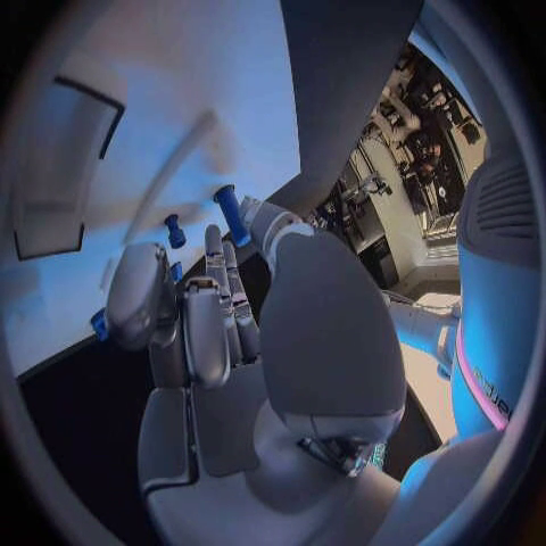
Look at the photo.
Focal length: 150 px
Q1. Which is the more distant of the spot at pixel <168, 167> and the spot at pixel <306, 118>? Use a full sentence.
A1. For the spot at pixel <168, 167> versus the spot at pixel <306, 118>, the deeper object is the spot at pixel <306, 118>.

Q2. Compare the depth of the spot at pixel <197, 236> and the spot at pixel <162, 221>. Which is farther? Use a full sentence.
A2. Given the spot at pixel <197, 236> and the spot at pixel <162, 221>, the farther one from the lens is the spot at pixel <197, 236>.

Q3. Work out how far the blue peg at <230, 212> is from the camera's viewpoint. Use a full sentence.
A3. The photo places the blue peg at <230, 212> at a depth of 12.1 centimeters.

